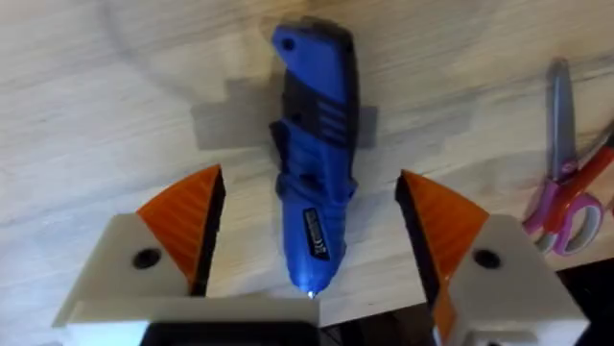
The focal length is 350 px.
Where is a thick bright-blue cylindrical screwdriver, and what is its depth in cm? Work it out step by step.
Pixel: (315, 173)
Opposite edges: (279, 156), (353, 158)
Apparent size = √((353 − 279)² + (158 − 156)²) = 74 px
Real size ≈ 4.7 cm
Depth = focal length × real size / apparent size = 350 × 4.7 / 74 = 22.2 cm
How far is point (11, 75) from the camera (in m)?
0.205
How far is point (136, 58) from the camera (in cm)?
20.8
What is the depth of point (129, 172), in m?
0.250
